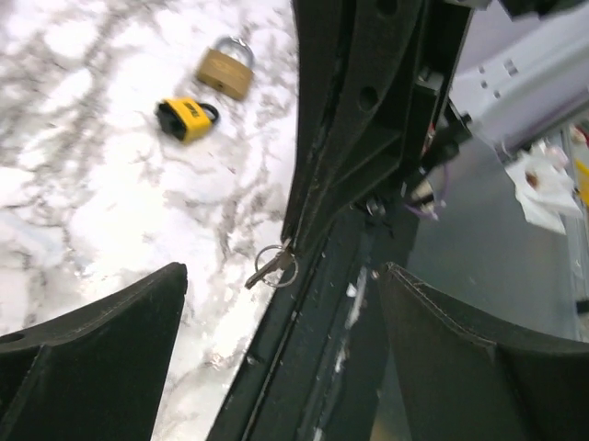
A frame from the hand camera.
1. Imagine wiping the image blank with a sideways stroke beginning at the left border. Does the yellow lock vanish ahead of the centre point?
Yes.
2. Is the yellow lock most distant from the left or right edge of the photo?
Right.
